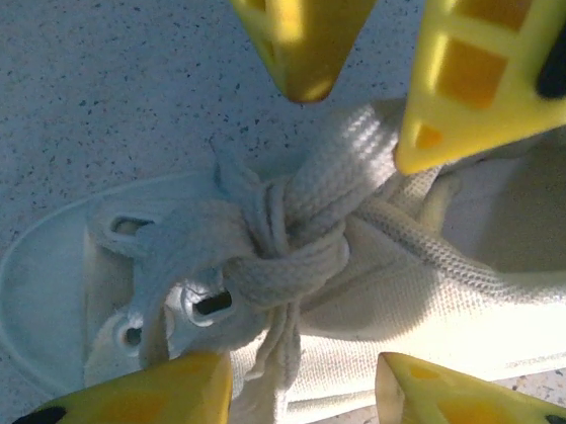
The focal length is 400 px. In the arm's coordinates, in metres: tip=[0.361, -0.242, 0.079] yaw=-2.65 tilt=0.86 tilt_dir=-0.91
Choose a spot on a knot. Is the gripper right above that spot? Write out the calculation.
Knot: at (277, 252)
Going straight down, the gripper lands at: (310, 374)
Offset right in the image ~ 0.001 m
Offset up in the image ~ 0.022 m
Image right, in the arm's axes = (cos(yaw), sin(yaw)) = (cos(-2.65), sin(-2.65)) = (-0.882, -0.472)
Image up, in the arm's axes = (-sin(yaw), cos(yaw)) = (0.472, -0.882)
Move = offset right * image right + offset up * image up = 0.001 * (-0.882, -0.472) + 0.022 * (0.472, -0.882) = (0.010, -0.020) m
Goal = tip + move = (0.361, -0.242) + (0.010, -0.020) = (0.371, -0.262) m
Distance to move = sqrt(0.010**2 + (-0.020)**2) = 0.022 m
Lined up (within 0.02 m)? 0.022 >= 0.02, so no
